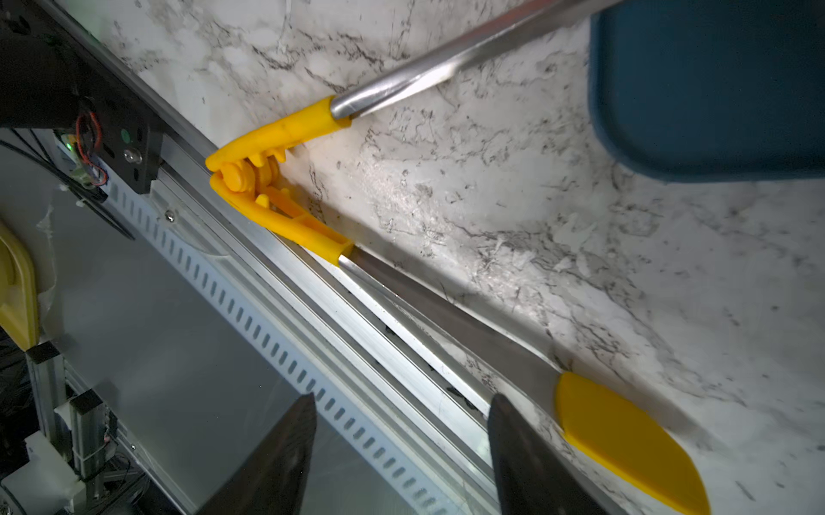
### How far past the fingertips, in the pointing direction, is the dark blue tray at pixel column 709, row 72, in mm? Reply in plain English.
Projected onto the approach axis, the distance from the fingertips to the dark blue tray at pixel column 709, row 72 comes to 60 millimetres.

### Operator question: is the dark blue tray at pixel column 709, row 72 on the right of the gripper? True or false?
true

